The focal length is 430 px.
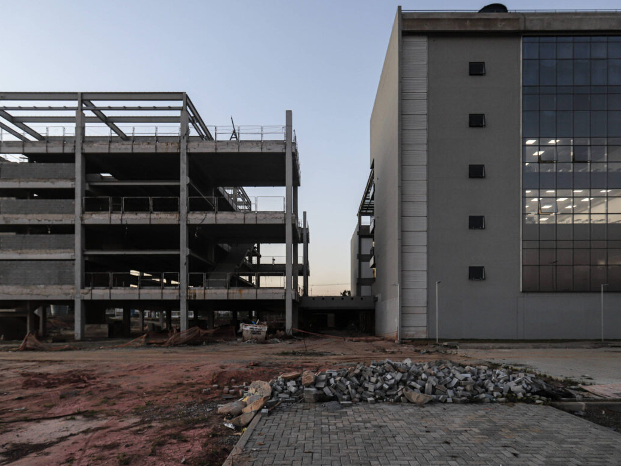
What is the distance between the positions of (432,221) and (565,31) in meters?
15.7

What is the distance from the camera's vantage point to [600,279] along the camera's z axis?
92.6 feet

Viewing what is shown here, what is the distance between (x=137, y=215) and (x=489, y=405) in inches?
1115

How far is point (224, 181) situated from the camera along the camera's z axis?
132 ft

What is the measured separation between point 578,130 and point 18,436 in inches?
1305

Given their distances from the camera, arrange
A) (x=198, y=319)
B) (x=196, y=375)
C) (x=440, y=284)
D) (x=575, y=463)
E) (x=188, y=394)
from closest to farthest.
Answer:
(x=575, y=463) < (x=188, y=394) < (x=196, y=375) < (x=440, y=284) < (x=198, y=319)

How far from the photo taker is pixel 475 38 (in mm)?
29829

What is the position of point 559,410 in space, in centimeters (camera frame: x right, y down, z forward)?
(545, 388, 940)

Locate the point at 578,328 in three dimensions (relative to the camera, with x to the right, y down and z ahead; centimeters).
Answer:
(1743, 620, 2801)

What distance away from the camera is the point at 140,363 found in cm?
1775

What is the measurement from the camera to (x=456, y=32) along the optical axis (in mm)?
29617

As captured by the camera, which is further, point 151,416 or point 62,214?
point 62,214

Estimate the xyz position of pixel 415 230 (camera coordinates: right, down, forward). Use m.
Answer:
(7.20, -0.18, 29.30)

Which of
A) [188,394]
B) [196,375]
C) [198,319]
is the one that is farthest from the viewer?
[198,319]

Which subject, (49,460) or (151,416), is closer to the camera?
(49,460)

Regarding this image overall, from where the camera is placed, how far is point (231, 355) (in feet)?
67.8

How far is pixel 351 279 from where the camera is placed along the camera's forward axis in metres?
76.9

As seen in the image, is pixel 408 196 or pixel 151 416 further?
pixel 408 196

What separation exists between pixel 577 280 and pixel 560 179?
22.1 ft

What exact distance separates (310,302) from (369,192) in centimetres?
1749

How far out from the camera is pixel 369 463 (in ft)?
21.1

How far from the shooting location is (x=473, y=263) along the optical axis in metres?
28.6

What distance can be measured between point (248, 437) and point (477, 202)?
83.7 feet
